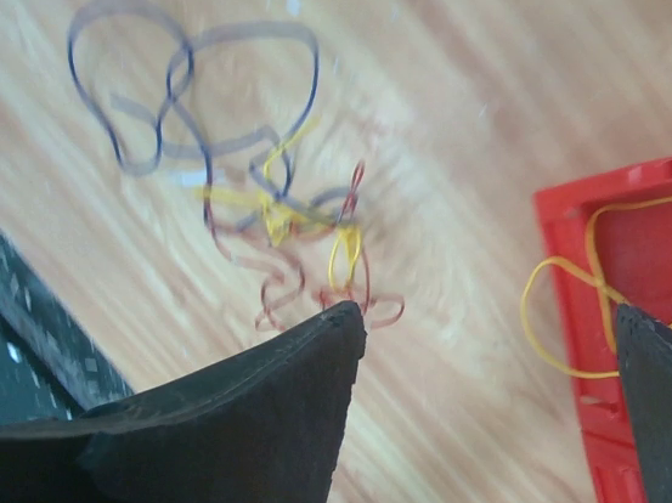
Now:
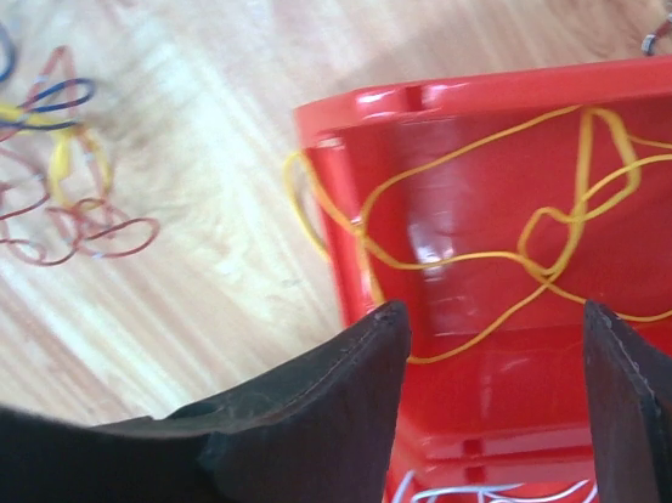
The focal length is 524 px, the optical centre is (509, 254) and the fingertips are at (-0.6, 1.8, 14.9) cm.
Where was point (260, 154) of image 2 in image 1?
[479, 237]
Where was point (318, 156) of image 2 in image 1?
[558, 225]
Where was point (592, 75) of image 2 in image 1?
out of view
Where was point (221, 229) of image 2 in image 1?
[443, 301]
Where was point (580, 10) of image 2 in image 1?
out of view
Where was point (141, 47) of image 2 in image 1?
[387, 161]
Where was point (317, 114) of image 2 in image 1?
[573, 191]
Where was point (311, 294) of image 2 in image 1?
[518, 351]
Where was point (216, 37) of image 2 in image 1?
[447, 148]
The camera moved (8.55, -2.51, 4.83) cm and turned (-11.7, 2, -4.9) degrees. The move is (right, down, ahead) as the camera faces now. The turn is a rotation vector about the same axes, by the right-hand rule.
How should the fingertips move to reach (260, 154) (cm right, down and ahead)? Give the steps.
In image 1: (479, 237)
Lens distortion: small
Corrected for the turn = (479, 237) rotated by (11.7, -2, 4.9) degrees = (466, 124)
Parallax in x = 466 - 260 = 206 px
Pixels from centre = 466 - 509 = -43 px
Depth = (focal length * move right - pixels from centre * move ahead) / parallax = (524 * 8.55 - (-43) * 4.83) / 206 = (4480.2 - (-207.69)) / 206 = 4687.89 / 206 = 22.8 cm
Right of the camera ≈ -11.0 cm
Down from the camera ≈ -4.4 cm
Offset = (right, down, depth) - fingertips = (-11.0, -4.4, 22.8) - (-0.6, 1.8, 14.9) = (-10.4, -6.2, 7.9) cm
Between the fingers? no
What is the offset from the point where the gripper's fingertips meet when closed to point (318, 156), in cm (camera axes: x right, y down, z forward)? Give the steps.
In image 1: (558, 225)
Lens distortion: small
Corrected for the turn = (558, 225) rotated by (11.7, -2, 4.9) degrees = (548, 119)
Parallax in x = 548 - 318 = 230 px
Pixels from centre = 548 - 509 = 39 px
Depth = (focal length * move right - pixels from centre * move ahead) / parallax = (524 * 8.55 - 39 * 4.83) / 230 = (4480.2 - 188.37) / 230 = 4291.83 / 230 = 18.7 cm
Right of the camera = (x - centre x) * depth / focal length = (318 - 509) * 18.7 / 524 = -6.8 cm
Down from the camera = (y - centre y) * depth / focal length = (156 - 254) * 18.7 / 524 = -3.5 cm
Offset = (right, down, depth) - fingertips = (-6.8, -3.5, 18.7) - (-0.6, 1.8, 14.9) = (-6.2, -5.3, 3.8) cm
Between the fingers? no
